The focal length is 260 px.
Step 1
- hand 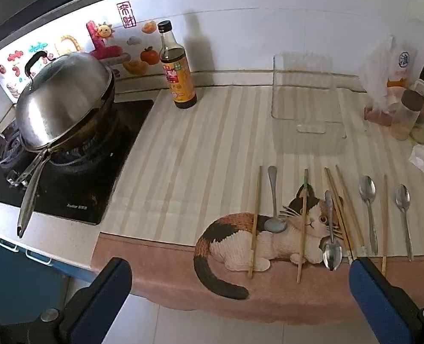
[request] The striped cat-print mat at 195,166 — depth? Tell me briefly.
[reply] Somewhere near 558 mm.
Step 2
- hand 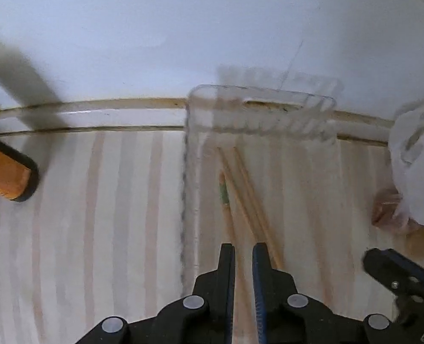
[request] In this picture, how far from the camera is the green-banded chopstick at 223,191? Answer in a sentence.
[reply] It's roughly 295 mm from the lens.
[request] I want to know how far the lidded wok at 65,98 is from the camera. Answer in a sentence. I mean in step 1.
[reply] The depth is 489 mm.
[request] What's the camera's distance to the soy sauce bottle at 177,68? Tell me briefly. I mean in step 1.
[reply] 584 mm, roughly.
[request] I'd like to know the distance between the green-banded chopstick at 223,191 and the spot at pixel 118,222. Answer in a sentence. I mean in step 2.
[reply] That's roughly 126 mm.
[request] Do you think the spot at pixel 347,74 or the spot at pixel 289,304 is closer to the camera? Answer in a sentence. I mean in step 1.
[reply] It's the spot at pixel 289,304.
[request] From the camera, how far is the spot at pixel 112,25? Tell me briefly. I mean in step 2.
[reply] Maybe 170 mm.
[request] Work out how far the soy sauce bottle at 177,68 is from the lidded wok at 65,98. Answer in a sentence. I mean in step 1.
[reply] They're about 268 mm apart.
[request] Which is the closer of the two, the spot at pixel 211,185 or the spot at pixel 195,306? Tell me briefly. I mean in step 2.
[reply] The spot at pixel 195,306.
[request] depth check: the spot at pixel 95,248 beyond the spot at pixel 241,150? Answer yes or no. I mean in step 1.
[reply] No.
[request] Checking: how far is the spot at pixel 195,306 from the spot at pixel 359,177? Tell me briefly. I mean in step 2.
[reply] Approximately 310 mm.
